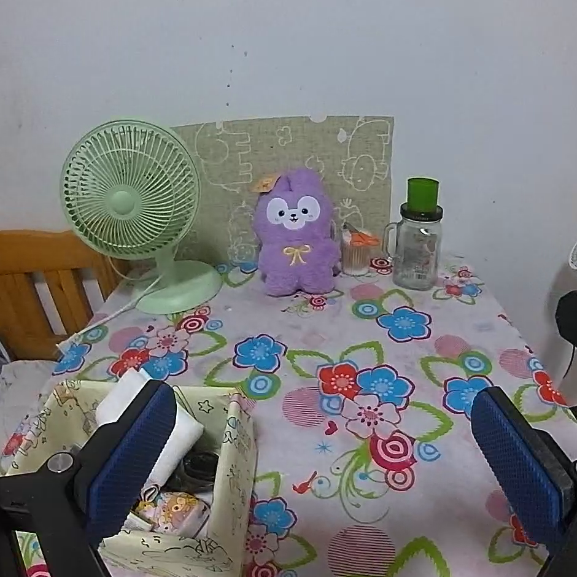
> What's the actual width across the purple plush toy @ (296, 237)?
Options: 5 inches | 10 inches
5 inches
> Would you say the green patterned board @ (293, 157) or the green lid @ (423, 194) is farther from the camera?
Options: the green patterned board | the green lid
the green patterned board
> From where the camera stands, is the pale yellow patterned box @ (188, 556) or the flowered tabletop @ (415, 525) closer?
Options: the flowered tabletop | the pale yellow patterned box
the pale yellow patterned box
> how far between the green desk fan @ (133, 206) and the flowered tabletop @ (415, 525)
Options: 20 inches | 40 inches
20 inches
